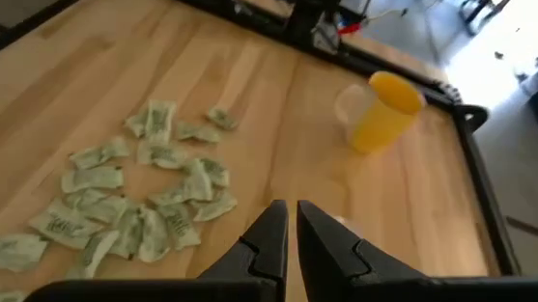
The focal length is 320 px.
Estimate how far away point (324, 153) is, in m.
0.464
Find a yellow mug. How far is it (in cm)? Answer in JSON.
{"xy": [377, 108], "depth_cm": 41.7}
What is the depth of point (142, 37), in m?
0.500
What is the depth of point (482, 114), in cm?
63.5
